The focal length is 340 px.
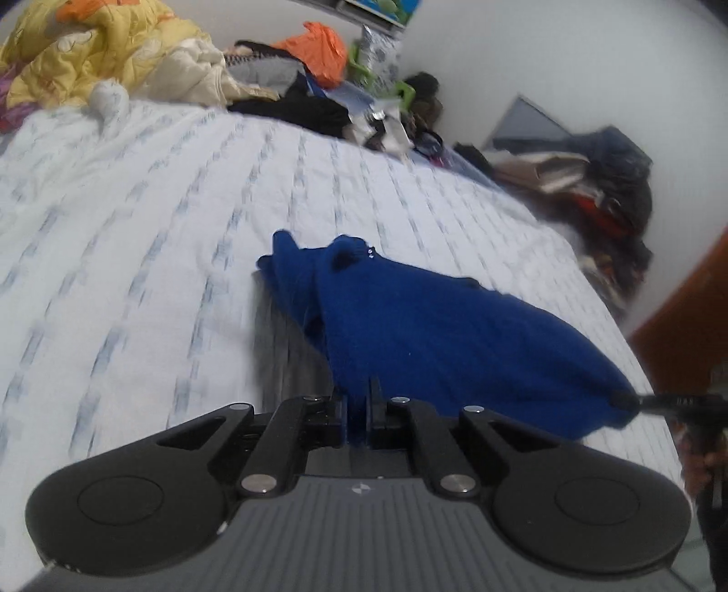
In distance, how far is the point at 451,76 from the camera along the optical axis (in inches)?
91.39

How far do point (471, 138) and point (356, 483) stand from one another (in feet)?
9.24

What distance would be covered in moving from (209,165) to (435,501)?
19.00 inches

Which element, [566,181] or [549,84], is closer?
[566,181]

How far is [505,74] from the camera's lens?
1967mm

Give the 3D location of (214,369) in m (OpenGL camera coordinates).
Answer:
(-0.107, -0.048, -0.235)

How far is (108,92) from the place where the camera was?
0.37 metres

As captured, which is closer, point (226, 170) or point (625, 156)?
point (226, 170)

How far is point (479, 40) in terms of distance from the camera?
200.7 cm

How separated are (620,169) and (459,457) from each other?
2.03m

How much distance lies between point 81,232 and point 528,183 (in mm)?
1826

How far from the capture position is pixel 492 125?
219.1 cm

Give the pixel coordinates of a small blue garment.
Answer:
[447,328]

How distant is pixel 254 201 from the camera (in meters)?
0.40

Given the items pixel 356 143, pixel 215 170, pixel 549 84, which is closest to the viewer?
pixel 215 170

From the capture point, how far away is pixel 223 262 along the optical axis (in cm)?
30.9

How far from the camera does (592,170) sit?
4.546ft

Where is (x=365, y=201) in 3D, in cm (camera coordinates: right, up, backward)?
(1.2, 16.5, -52.4)
